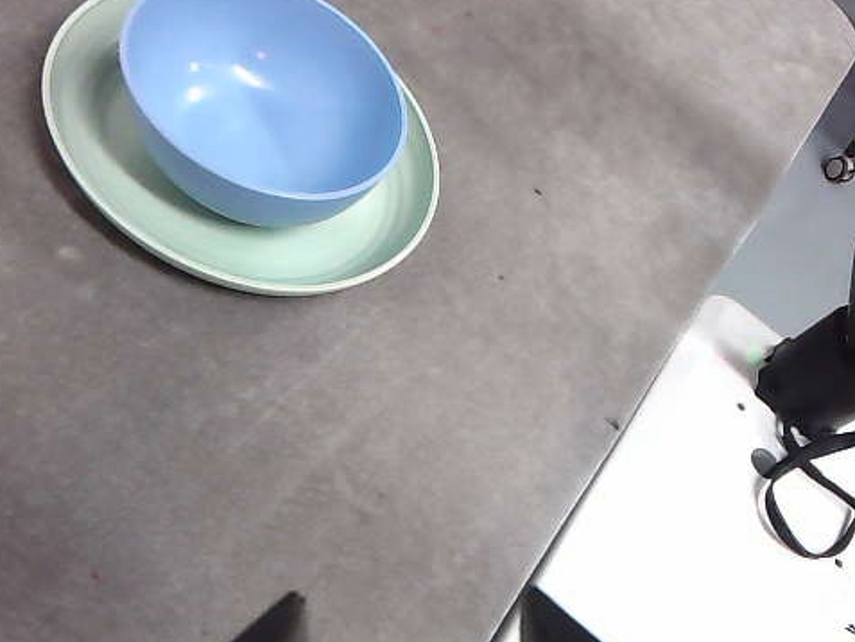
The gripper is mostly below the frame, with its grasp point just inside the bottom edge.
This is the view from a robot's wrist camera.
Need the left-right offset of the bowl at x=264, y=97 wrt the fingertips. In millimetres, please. The side offset from the fingertips to the bowl at x=264, y=97 works out to 84 mm left.
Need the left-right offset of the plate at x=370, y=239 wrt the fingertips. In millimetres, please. The side offset from the fingertips to the plate at x=370, y=239 works out to 26 mm left.
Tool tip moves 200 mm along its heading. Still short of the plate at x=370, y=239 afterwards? yes
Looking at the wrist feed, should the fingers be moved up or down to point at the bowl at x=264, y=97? To line up on the bowl at x=264, y=97, the camera view shows the gripper should go up.
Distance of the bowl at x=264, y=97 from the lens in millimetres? Relative to the camera, the bowl at x=264, y=97 sits at a depth of 443 mm.
